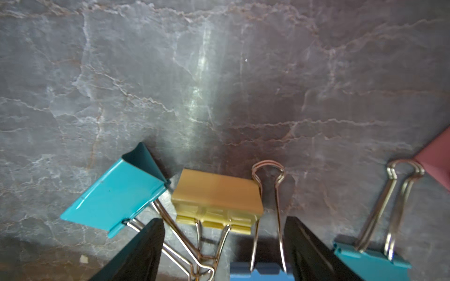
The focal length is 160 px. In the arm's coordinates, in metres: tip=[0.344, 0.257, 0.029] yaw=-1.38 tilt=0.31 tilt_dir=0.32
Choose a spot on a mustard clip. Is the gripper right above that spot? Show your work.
Mustard clip: at (216, 191)
Where the gripper would land: (223, 224)
Offset right in the picture ≈ -0.004 m
Offset up in the picture ≈ 0.020 m
Picture right, in the arm's axes = (cos(yaw), sin(yaw)) = (cos(-1.38), sin(-1.38)) = (0.190, -0.982)
Picture up, in the arm's axes = (-sin(yaw), cos(yaw)) = (0.982, 0.190)
Move = offset right × picture right + offset up × picture up = -0.004 × (0.190, -0.982) + 0.020 × (0.982, 0.190) = (0.019, 0.008) m
Goal = tip + move = (0.344, 0.257) + (0.019, 0.008) = (0.363, 0.265) m
Length of the move = √(0.019² + 0.008²) = 0.021 m
Lined up (within 0.02 m)? 0.021 ≥ 0.02, so no
